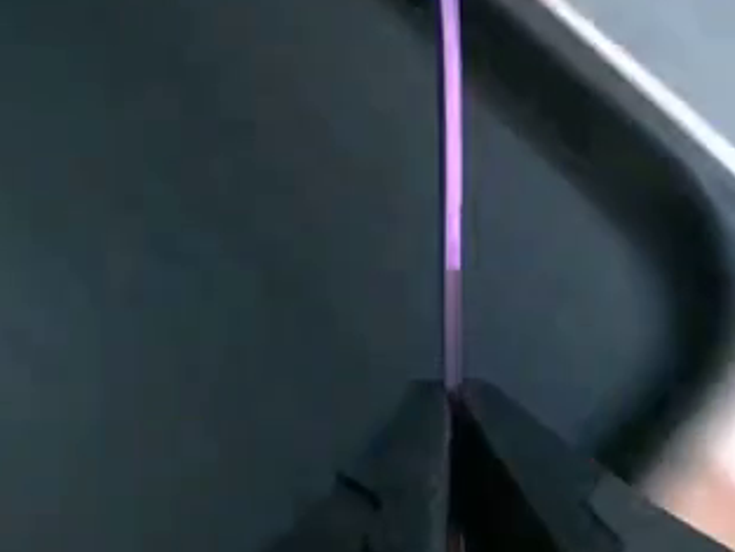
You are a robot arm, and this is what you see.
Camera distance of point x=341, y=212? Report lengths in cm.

27.4 centimeters

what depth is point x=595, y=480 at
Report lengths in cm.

7.3 centimeters

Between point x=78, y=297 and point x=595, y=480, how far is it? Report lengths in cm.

21.4 centimeters

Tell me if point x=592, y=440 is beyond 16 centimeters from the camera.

yes

